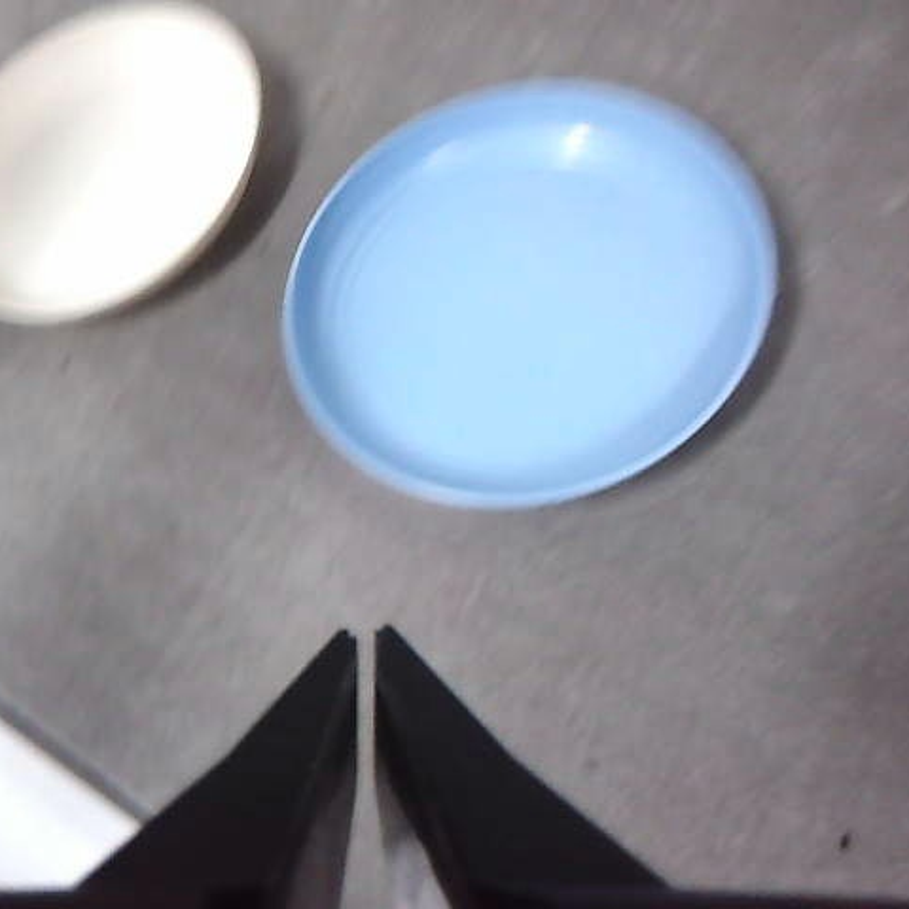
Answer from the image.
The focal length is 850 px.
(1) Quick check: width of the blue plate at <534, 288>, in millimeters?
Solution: 203mm
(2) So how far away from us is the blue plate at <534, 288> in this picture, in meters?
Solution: 0.374m
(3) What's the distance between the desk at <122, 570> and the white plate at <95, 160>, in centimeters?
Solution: 23.9cm
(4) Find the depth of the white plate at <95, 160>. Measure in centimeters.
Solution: 48.0cm
